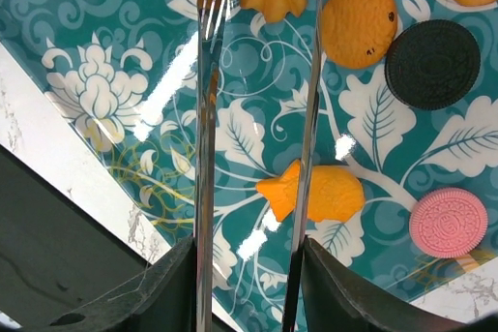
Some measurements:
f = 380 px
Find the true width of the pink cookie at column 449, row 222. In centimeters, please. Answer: 4.3 cm
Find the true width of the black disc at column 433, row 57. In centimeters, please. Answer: 4.7 cm
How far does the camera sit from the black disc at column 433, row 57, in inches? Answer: 7.7 in
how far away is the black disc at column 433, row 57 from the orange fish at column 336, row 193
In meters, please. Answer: 0.086 m
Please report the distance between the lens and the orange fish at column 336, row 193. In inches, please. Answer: 8.5 in
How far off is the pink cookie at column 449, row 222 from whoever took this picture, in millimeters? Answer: 225 mm
